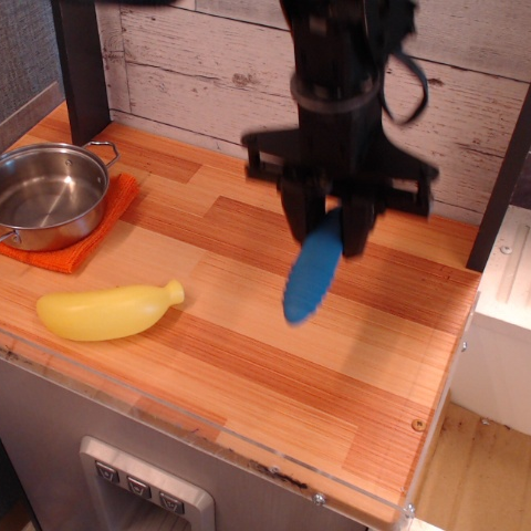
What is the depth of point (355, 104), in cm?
29.9
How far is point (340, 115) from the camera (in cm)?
31.0
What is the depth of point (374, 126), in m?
0.350
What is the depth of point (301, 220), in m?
0.375
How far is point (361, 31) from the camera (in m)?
0.280
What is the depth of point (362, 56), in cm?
29.1
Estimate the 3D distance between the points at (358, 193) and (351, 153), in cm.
2.6
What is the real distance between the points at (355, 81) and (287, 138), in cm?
6.4
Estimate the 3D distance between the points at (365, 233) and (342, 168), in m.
0.044
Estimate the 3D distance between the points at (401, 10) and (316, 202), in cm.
13.0
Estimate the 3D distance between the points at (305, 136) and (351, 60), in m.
0.052
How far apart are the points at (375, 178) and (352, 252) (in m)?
0.052
